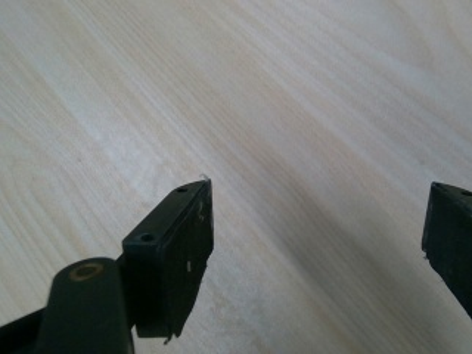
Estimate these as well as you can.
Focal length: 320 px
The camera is 13.5 cm above the tabletop.
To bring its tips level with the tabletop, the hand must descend 2.2 cm.
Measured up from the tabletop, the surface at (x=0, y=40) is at 0.0 cm.
